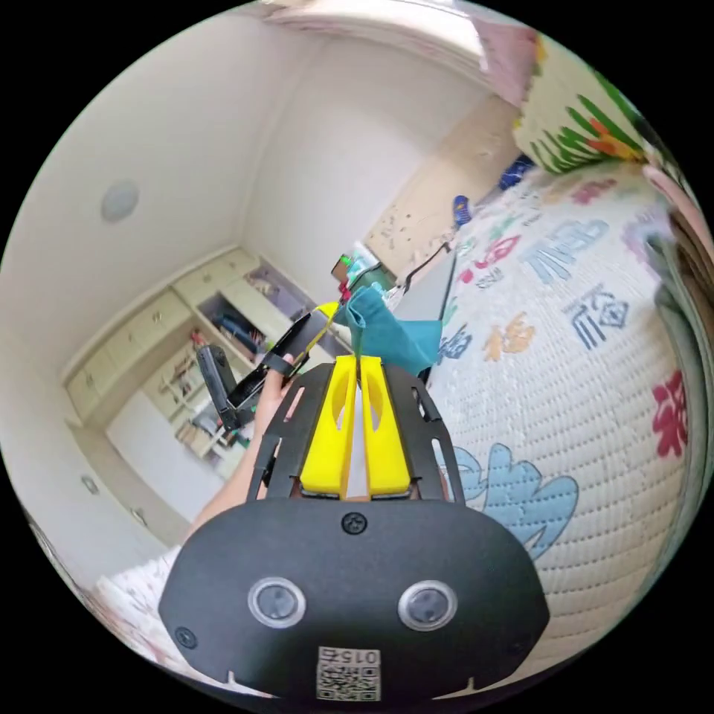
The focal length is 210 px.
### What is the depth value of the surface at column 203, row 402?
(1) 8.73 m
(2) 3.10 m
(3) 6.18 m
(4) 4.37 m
(2)

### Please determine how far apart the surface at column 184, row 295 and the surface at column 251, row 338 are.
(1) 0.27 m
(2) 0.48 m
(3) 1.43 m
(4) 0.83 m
(3)

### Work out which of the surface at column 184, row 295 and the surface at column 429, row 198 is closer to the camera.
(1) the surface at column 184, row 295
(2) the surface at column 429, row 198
(2)

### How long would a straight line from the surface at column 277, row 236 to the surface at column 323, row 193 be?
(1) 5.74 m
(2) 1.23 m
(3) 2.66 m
(2)

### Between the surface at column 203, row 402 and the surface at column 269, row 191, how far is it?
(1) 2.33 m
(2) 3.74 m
(2)

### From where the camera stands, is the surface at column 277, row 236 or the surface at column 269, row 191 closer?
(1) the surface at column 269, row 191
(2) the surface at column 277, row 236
(1)

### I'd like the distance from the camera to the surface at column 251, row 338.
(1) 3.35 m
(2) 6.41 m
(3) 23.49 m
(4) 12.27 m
(1)

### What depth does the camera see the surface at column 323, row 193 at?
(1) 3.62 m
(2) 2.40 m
(2)

